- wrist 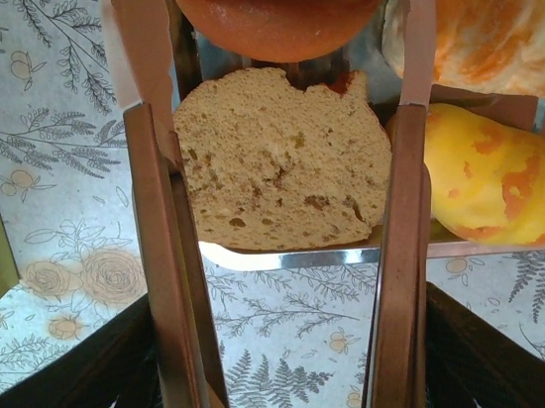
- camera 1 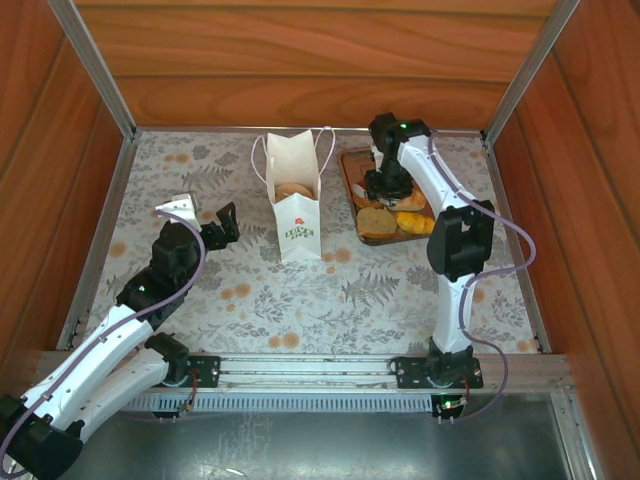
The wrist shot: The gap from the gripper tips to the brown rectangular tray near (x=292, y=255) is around 12.3 centimeters.
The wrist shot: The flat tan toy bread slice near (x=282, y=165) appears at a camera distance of 18.3 centimeters.
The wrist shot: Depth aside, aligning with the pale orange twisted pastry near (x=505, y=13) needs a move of 7.9 centimeters to the right and 6.1 centimeters up.
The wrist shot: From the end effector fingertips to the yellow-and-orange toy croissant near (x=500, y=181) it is 12.8 centimeters.
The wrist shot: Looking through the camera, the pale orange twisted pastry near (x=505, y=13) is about 13.9 centimeters away.
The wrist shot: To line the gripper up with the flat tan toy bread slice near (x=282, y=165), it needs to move 0.3 centimeters to the left.
